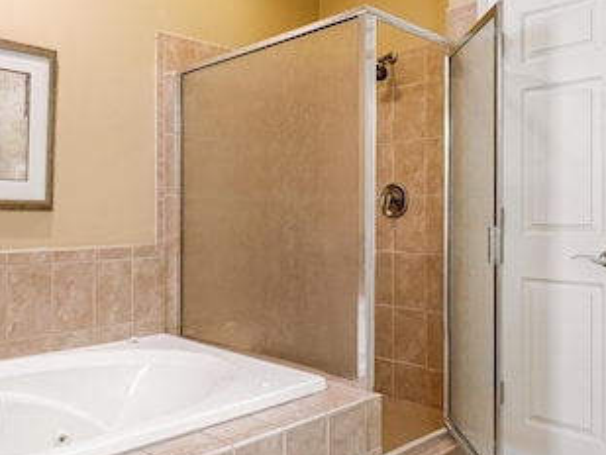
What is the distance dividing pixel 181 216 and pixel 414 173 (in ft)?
3.96

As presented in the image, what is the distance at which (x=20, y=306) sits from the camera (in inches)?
85.4

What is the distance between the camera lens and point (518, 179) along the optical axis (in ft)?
8.10

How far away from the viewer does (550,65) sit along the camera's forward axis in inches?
93.5

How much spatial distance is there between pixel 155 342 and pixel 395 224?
1.39 meters

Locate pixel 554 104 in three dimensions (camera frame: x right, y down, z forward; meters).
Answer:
(0.93, -0.47, 2.36)

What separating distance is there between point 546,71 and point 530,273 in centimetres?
78

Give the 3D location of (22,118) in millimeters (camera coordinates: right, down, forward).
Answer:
(-1121, -434, 2165)

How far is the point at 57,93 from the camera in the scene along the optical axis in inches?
90.4

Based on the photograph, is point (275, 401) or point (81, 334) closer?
point (275, 401)

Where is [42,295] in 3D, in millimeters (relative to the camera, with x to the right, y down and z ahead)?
(-1063, 276, 2237)

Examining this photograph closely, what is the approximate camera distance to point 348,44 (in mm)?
2105

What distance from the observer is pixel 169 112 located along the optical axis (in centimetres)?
274

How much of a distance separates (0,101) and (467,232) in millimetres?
1899

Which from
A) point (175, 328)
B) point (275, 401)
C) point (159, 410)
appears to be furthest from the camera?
point (175, 328)

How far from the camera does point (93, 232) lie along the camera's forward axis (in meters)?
2.46

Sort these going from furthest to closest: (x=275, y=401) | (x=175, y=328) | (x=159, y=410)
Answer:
(x=175, y=328) > (x=159, y=410) > (x=275, y=401)

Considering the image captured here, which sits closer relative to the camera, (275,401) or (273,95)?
(275,401)

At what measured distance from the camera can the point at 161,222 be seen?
2715mm

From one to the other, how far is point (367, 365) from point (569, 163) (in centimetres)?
107

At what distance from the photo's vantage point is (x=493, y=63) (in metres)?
2.10

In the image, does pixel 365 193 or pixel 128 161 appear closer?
pixel 365 193

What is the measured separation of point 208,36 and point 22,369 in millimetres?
1842
